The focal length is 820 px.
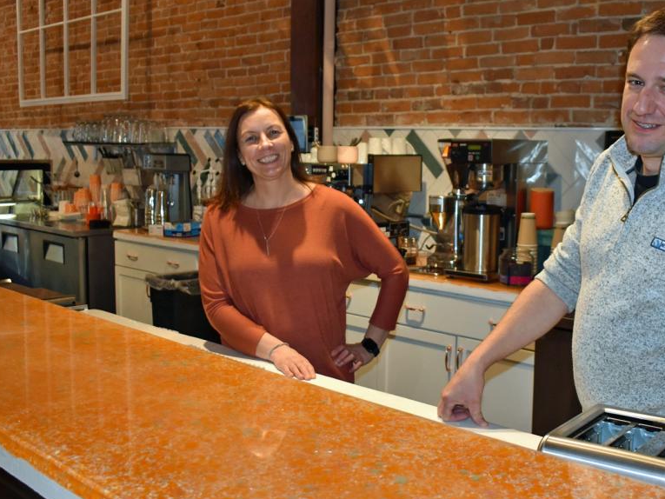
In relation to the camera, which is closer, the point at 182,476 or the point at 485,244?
the point at 182,476

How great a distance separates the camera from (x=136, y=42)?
722cm

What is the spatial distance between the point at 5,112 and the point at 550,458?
908 cm

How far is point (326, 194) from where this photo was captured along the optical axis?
280 cm

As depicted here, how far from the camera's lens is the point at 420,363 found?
4041 millimetres

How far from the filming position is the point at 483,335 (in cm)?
375

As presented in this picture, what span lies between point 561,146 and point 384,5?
1.56 metres

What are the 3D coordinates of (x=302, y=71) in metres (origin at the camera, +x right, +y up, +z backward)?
(-0.19, 1.15, -5.35)

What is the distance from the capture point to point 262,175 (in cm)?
274

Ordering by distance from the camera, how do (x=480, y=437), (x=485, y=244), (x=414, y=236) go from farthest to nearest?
1. (x=414, y=236)
2. (x=485, y=244)
3. (x=480, y=437)

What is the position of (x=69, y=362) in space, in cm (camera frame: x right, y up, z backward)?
(-53, -23, -170)

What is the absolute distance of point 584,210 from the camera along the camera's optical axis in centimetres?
191

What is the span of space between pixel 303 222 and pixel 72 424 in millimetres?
1473

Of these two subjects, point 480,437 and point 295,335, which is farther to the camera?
point 295,335

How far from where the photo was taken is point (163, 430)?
4.24ft

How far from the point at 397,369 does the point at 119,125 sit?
3.79m

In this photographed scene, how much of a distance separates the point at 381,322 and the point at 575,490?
180cm

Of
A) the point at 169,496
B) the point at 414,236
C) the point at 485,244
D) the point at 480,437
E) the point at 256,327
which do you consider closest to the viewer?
the point at 169,496

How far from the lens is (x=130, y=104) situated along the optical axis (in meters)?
7.33

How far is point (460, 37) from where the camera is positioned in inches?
183

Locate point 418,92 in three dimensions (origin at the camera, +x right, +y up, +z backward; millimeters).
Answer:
(515, 937, -4877)

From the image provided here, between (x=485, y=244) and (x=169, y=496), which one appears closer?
(x=169, y=496)

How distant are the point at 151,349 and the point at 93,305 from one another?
15.6 ft
